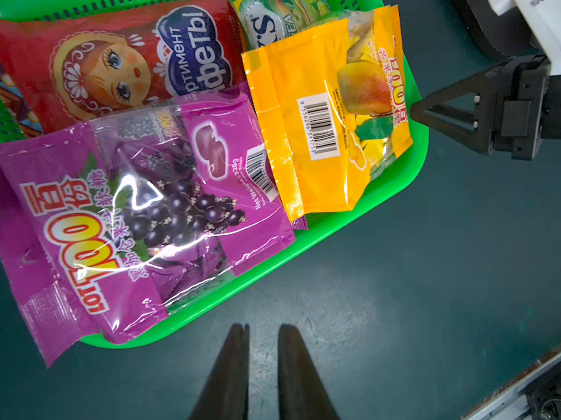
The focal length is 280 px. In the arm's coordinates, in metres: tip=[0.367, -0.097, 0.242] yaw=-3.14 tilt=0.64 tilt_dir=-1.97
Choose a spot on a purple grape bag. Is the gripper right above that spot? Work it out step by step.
Purple grape bag: at (146, 218)
Going straight down, the gripper lands at: (222, 280)
Error right in the image ≈ -0.050 m
Error up in the image ≈ 0.041 m
Image right, in the arm's axes = (cos(yaw), sin(yaw)) = (cos(-3.14), sin(-3.14)) = (-1.000, -0.002)
Image up, in the arm's axes = (-sin(yaw), cos(yaw)) = (0.002, -1.000)
Move = error right × image right + error up × image up = -0.050 × (-1.000, -0.002) + 0.041 × (0.002, -1.000) = (0.050, -0.041) m
Target = tip + move = (0.367, -0.097) + (0.050, -0.041) = (0.417, -0.138) m
Length of the move = √(0.050² + (-0.041)²) = 0.065 m
Lined up (within 0.02 m)? 0.065 ≥ 0.02, so no
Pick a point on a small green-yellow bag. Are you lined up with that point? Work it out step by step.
Small green-yellow bag: at (275, 18)
Going straight down, the gripper lands at: (222, 280)
Error right in the image ≈ 0.048 m
Error up in the image ≈ 0.210 m
Image right, in the arm's axes = (cos(yaw), sin(yaw)) = (cos(-3.14), sin(-3.14)) = (-1.000, -0.002)
Image up, in the arm's axes = (-sin(yaw), cos(yaw)) = (0.002, -1.000)
Move = error right × image right + error up × image up = 0.048 × (-1.000, -0.002) + 0.210 × (0.002, -1.000) = (-0.048, -0.210) m
Target = tip + move = (0.367, -0.097) + (-0.048, -0.210) = (0.319, -0.307) m
Length of the move = √((-0.048)² + (-0.210)²) = 0.215 m
Lined up (within 0.02 m)? 0.215 ≥ 0.02, so no
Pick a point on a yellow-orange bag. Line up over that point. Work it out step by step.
Yellow-orange bag: at (319, 124)
Going straight down, the gripper lands at: (222, 280)
Error right in the image ≈ 0.069 m
Error up in the image ≈ 0.107 m
Image right, in the arm's axes = (cos(yaw), sin(yaw)) = (cos(-3.14), sin(-3.14)) = (-1.000, -0.002)
Image up, in the arm's axes = (-sin(yaw), cos(yaw)) = (0.002, -1.000)
Move = error right × image right + error up × image up = 0.069 × (-1.000, -0.002) + 0.107 × (0.002, -1.000) = (-0.069, -0.107) m
Target = tip + move = (0.367, -0.097) + (-0.069, -0.107) = (0.298, -0.204) m
Length of the move = √((-0.069)² + (-0.107)²) = 0.127 m
Lined up before the move (within 0.02 m)? 0.127 ≥ 0.02, so no
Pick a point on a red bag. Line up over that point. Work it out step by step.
Red bag: at (93, 62)
Going straight down, the gripper lands at: (222, 280)
Error right in the image ≈ -0.094 m
Error up in the image ≈ 0.146 m
Image right, in the arm's axes = (cos(yaw), sin(yaw)) = (cos(-3.14), sin(-3.14)) = (-1.000, -0.002)
Image up, in the arm's axes = (-sin(yaw), cos(yaw)) = (0.002, -1.000)
Move = error right × image right + error up × image up = -0.094 × (-1.000, -0.002) + 0.146 × (0.002, -1.000) = (0.094, -0.146) m
Target = tip + move = (0.367, -0.097) + (0.094, -0.146) = (0.461, -0.243) m
Length of the move = √(0.094² + (-0.146)²) = 0.174 m
Lined up before the move (within 0.02 m)? 0.174 ≥ 0.02, so no
